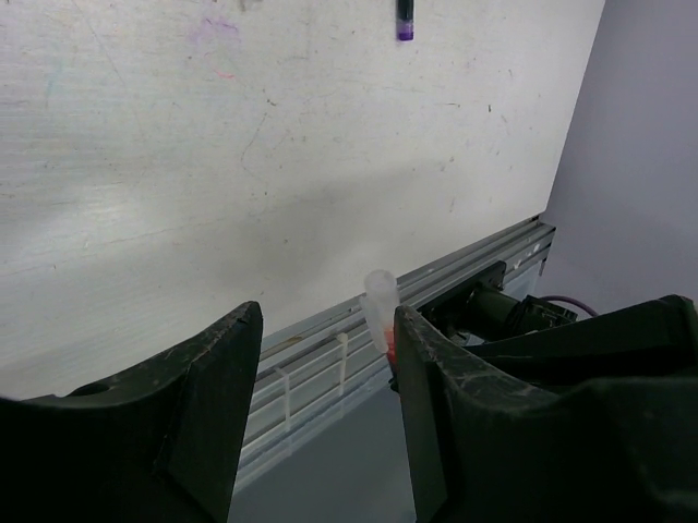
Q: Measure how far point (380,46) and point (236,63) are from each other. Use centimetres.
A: 11.4
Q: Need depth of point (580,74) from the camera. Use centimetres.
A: 58.0
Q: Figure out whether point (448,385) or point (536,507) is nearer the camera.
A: point (536,507)
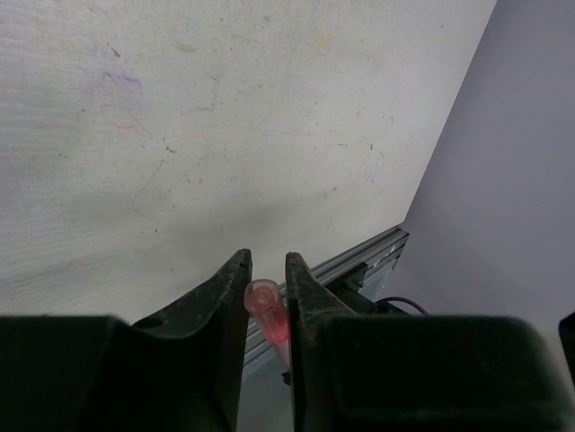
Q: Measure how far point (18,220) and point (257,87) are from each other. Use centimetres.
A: 15.1
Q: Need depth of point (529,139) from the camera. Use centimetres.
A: 56.9
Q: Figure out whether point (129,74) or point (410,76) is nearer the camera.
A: point (129,74)
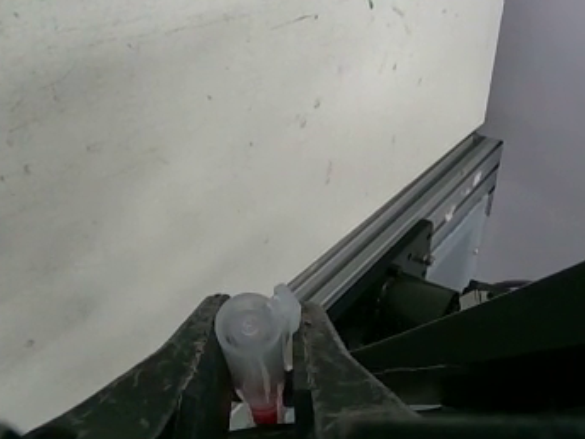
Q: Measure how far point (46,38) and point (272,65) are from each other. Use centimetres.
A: 13.5
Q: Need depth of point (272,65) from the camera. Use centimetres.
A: 32.9
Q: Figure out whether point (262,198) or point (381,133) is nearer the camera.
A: point (262,198)
